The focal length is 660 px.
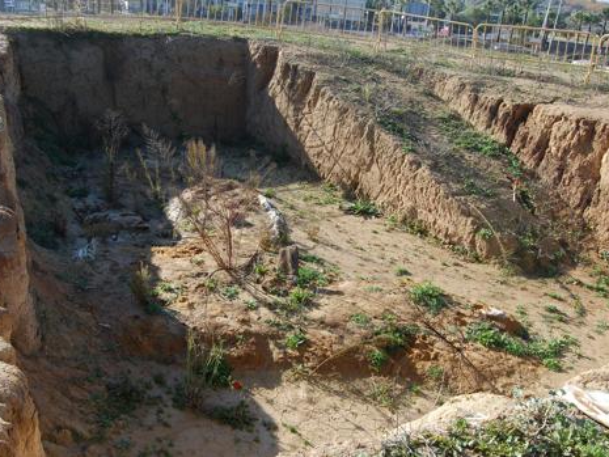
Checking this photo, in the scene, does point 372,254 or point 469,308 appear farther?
point 372,254

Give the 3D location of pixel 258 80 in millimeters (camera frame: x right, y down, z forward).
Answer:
(-1180, -3804, 16940)

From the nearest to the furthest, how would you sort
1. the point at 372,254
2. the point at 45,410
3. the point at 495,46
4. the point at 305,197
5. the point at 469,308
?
the point at 45,410
the point at 469,308
the point at 372,254
the point at 305,197
the point at 495,46

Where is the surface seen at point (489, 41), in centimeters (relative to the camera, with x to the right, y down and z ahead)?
(705, -715, 2545)

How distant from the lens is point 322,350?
862 cm

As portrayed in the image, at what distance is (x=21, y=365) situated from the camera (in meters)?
6.22

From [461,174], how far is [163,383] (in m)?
7.33

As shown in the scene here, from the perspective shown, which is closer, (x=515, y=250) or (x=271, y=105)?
(x=515, y=250)

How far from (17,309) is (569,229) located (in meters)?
9.71

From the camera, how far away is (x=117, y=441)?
6566mm

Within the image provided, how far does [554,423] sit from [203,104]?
45.7 feet

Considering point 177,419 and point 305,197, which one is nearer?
point 177,419

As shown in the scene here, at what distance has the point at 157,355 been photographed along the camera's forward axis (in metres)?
8.44

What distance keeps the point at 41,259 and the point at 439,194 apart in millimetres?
7052

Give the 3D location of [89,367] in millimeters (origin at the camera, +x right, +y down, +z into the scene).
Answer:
(-2478, 1602, 7544)

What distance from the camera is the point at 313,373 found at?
27.6 ft

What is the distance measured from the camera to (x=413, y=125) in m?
14.0

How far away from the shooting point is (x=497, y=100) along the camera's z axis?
14062 millimetres

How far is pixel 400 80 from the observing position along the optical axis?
16.0 m

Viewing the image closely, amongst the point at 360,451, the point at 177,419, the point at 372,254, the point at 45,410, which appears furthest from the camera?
the point at 372,254

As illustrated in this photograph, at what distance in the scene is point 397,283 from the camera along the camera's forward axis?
33.6 ft

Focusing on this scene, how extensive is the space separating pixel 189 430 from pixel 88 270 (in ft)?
11.5

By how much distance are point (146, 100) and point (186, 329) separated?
969cm
